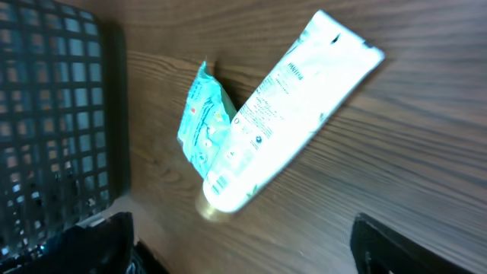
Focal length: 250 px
Query: Find the teal packet in the camera frame (x forward, y right, z up) and report its coordinates in centimetres.
Result: 24.4, -3.0, 2.4
Query: Where is the tube located with respect to the camera? Answer as x, y, z in centimetres, with axes x forward, y right, z up.
Result: 15.8, 5.7, 5.0
